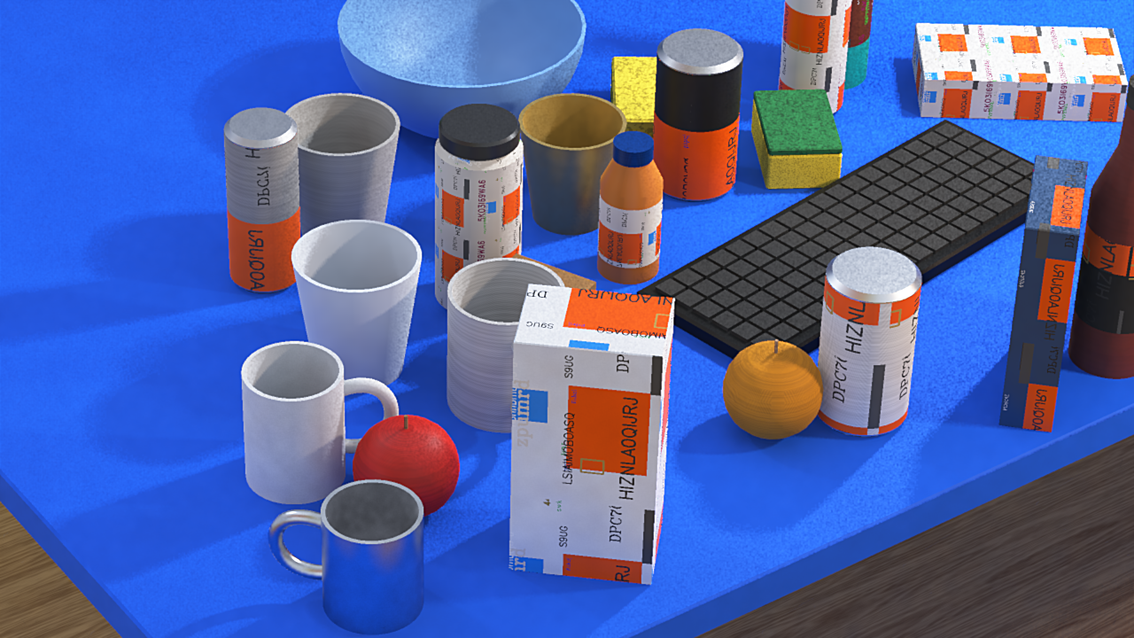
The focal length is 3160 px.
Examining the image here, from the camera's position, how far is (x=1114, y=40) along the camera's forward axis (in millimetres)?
2608

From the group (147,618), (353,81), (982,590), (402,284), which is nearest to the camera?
(147,618)

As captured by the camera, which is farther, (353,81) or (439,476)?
(353,81)

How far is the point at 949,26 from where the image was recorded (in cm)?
262.0

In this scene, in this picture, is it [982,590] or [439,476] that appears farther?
[982,590]

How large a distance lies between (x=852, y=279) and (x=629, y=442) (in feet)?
0.782

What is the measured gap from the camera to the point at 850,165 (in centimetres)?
250.9

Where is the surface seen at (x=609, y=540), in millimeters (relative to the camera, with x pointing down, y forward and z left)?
(144, 2062, -28)

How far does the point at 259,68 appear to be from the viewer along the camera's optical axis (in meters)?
2.608

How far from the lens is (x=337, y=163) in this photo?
2328 millimetres

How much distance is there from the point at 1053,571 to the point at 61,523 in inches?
56.24

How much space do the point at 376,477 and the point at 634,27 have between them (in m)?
0.708

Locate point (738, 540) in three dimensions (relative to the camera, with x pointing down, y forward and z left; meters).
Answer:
(0.149, 2.120, -0.115)

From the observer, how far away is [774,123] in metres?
2.486

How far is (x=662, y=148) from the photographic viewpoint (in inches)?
96.12

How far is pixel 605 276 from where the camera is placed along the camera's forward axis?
2370 millimetres

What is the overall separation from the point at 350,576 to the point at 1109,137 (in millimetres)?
852
